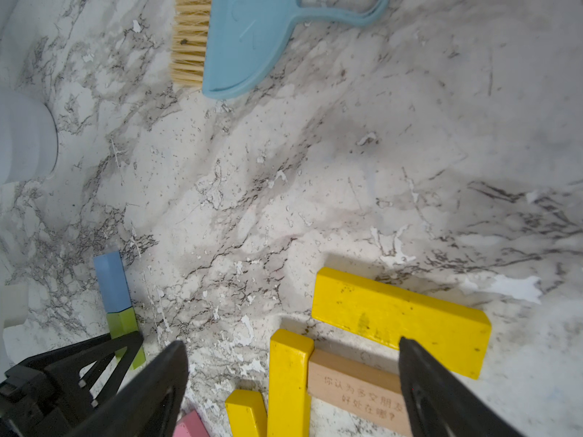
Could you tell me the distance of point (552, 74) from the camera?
0.366ft

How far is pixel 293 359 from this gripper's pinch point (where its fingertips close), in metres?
0.09

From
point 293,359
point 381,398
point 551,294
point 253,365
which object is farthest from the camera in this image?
point 253,365

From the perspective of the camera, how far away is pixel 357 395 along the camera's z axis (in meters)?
0.16

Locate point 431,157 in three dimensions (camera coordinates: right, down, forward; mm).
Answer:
(76, -31, 135)

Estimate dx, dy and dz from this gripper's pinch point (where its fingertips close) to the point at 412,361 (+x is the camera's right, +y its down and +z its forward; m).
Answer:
(0.045, -0.001, -0.005)

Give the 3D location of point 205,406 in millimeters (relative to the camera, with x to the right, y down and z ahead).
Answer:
(-85, 172, 240)

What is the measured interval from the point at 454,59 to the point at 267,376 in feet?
0.77

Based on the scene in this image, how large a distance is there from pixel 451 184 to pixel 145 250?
270mm

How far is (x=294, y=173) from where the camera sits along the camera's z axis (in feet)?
0.56

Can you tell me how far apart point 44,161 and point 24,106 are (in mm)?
59

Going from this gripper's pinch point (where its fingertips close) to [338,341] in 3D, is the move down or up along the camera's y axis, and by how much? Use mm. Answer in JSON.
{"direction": "down", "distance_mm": 30}

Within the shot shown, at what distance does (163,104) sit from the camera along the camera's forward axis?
216mm

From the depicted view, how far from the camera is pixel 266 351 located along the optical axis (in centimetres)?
20.1

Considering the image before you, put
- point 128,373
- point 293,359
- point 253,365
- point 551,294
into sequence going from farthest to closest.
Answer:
1. point 128,373
2. point 253,365
3. point 293,359
4. point 551,294

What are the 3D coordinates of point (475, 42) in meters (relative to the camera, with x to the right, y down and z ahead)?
(0.090, -0.081, 0.121)

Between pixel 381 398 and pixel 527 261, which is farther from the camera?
pixel 381 398

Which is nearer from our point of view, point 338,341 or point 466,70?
point 466,70

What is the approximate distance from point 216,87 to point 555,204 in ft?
0.68

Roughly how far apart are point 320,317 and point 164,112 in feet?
0.68

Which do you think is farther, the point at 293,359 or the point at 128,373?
the point at 128,373

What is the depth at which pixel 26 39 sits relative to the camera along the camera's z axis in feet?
1.00

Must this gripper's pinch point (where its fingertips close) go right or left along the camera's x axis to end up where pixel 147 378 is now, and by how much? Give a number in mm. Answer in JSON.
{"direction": "left", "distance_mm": 43}

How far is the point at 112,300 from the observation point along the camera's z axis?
26.3cm

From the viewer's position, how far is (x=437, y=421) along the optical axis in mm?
78

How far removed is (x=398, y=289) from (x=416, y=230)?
0.03 metres

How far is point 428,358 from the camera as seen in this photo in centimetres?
8.5
